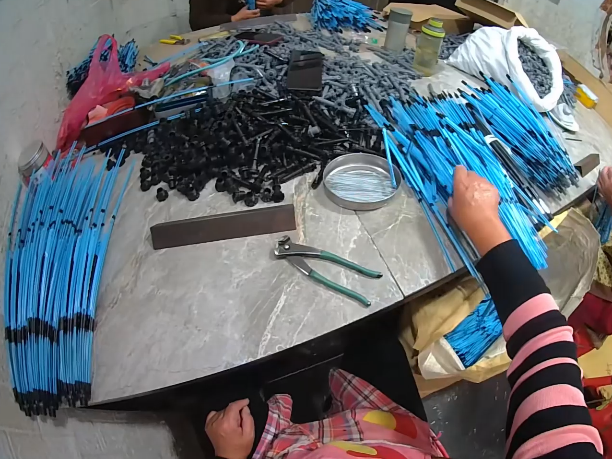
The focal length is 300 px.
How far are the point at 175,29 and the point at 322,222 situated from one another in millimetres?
1813

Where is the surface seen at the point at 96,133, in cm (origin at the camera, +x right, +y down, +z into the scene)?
(-56.1, -23.8, 59.5)

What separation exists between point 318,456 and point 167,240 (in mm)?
374

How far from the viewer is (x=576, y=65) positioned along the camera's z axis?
0.86 meters

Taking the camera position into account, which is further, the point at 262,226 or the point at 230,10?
the point at 230,10

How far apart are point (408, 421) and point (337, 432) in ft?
0.43

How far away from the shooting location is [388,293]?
411mm

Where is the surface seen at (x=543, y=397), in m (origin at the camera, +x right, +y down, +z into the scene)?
(0.217, 0.166, 0.176)

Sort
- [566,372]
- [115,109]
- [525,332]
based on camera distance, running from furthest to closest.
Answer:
[115,109]
[525,332]
[566,372]

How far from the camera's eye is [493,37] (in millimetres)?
691

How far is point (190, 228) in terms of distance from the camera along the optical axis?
44.0 centimetres

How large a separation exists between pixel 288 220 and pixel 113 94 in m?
0.64

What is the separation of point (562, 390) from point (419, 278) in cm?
27.6

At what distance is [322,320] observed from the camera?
15.32 inches

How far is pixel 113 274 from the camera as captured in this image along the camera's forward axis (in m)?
0.41

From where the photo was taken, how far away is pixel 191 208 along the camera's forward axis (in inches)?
19.31

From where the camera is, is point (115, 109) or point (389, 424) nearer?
point (389, 424)

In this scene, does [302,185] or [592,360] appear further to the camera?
[592,360]

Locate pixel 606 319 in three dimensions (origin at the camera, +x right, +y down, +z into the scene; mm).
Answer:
(855, 280, 482)

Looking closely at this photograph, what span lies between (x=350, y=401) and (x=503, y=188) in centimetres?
53.4

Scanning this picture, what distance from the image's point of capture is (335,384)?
1.961 ft

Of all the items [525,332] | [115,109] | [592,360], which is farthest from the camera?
[592,360]

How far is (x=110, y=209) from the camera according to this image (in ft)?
1.55
